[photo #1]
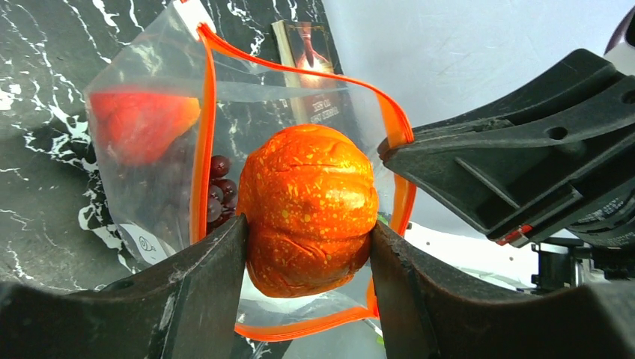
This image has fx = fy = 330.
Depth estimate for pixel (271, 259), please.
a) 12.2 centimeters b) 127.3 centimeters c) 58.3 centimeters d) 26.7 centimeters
a
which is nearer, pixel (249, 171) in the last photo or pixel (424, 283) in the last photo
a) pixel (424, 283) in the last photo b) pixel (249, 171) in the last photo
a
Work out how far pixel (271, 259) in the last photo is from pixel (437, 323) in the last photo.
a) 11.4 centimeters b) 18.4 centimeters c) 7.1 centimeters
c
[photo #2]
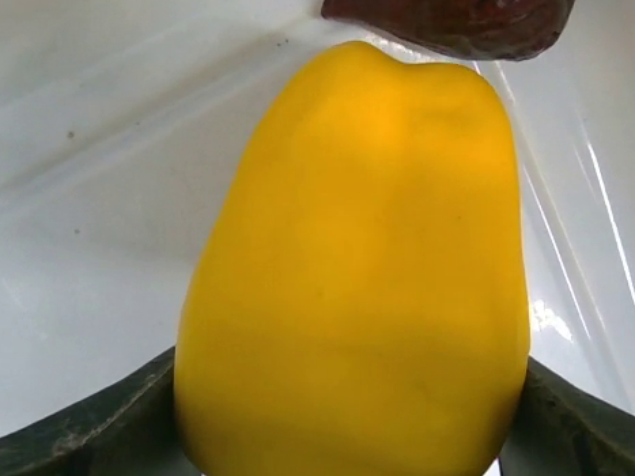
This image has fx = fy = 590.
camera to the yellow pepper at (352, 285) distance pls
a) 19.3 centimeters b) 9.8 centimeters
b
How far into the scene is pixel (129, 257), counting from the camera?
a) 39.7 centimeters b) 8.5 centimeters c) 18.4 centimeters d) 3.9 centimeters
c
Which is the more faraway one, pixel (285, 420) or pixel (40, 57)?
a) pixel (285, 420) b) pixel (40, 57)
b
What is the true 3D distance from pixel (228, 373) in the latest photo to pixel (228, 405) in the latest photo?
0.5 centimeters
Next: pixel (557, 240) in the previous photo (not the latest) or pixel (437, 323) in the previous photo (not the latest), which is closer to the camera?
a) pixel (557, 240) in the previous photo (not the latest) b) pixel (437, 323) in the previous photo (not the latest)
b
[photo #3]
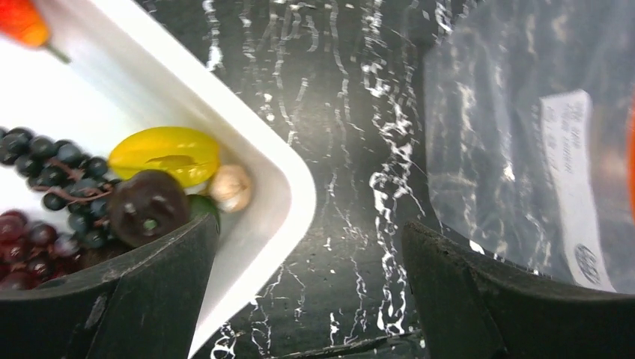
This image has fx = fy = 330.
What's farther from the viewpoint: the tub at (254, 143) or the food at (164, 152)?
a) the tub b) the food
b
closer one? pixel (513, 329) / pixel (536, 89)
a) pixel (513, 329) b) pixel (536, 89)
a
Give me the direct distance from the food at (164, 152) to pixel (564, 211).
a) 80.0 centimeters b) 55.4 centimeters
b
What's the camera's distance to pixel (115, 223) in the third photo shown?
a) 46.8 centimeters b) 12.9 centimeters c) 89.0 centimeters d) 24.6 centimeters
d
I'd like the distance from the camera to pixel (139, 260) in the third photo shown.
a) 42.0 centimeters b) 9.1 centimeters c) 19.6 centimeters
b
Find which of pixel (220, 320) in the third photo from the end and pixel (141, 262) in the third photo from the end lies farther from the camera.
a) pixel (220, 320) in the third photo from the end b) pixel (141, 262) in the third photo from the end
b
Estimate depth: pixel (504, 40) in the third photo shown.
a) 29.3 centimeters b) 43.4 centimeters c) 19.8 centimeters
b
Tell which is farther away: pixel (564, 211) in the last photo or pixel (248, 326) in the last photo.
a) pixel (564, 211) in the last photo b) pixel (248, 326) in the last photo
a
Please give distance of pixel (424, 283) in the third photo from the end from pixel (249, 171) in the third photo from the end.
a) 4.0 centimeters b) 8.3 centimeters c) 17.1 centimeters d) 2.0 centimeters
b
